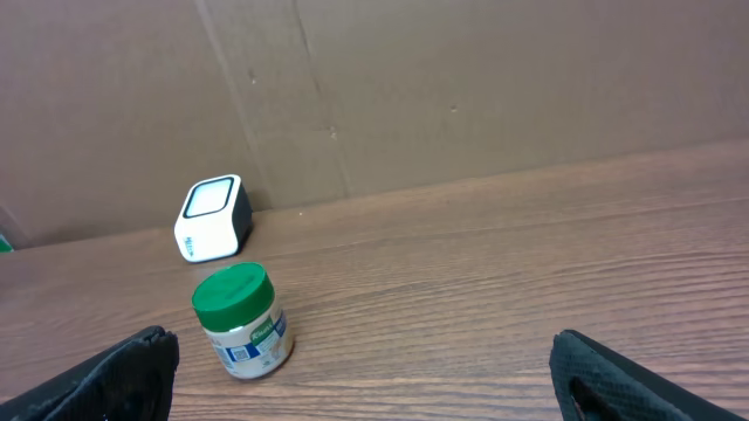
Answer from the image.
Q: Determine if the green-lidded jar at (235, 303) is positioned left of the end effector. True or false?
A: True.
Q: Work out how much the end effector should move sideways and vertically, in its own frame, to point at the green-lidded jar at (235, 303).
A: 10.9 centimeters left, 12.3 centimeters down.
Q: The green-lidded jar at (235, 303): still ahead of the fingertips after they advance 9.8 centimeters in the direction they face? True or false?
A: True.
